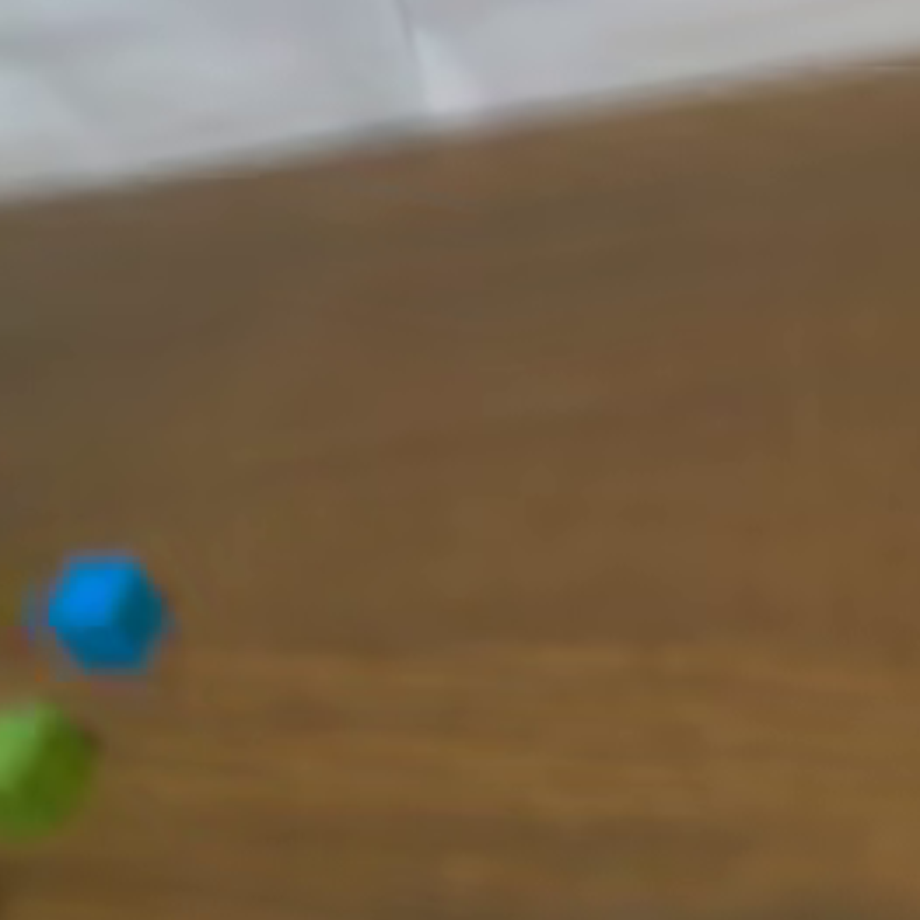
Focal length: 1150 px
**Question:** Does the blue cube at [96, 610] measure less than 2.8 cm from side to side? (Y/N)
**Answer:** N.

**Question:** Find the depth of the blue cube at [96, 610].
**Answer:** Judging by eye, the blue cube at [96, 610] is 37 cm from the camera.

